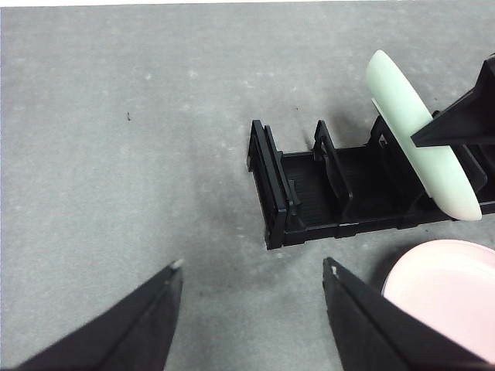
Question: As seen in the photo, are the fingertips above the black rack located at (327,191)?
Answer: No.

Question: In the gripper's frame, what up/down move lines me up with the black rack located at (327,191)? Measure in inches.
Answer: It's 3.3 in down in the gripper's frame.

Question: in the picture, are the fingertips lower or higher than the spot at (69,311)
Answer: In the picture, the fingertips appear higher than the spot at (69,311).

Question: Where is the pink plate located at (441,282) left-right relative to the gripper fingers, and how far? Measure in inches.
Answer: It comes to 7.7 in right.

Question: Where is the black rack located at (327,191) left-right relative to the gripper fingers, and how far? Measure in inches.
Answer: It comes to 3.5 in right.

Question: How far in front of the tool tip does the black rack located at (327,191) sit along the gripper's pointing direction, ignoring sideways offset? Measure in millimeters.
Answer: Something like 288 mm.

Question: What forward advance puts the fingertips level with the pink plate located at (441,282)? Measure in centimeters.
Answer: It's 20.6 cm.

